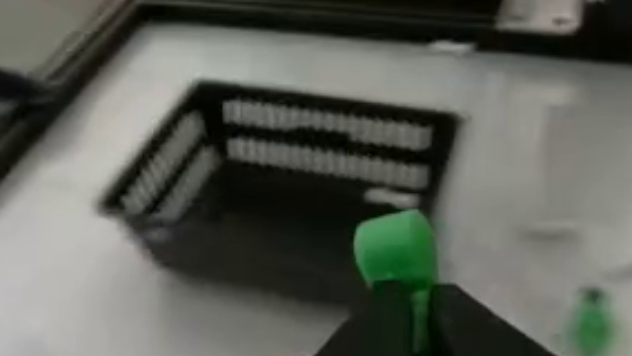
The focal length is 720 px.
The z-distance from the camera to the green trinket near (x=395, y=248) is 108 millimeters.
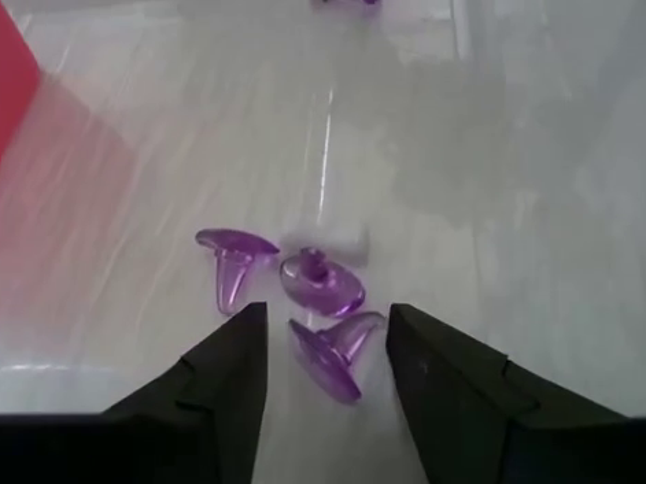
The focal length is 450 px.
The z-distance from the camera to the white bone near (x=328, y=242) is 124 millimeters.
